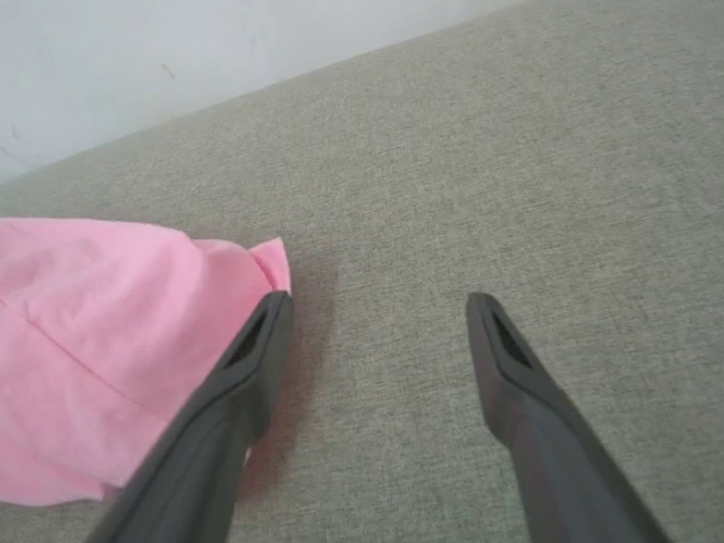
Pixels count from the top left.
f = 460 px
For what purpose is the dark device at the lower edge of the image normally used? Grasping and holding objects
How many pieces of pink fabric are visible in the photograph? One
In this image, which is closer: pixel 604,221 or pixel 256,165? pixel 604,221
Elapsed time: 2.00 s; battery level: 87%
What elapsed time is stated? 2.00 s
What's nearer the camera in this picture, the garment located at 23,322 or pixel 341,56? the garment located at 23,322
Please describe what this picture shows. A crumpled pink cloth lies on a grey textured surface beside a pale background, with two dark gripper fingers extending into the foreground.
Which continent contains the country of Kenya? Africa
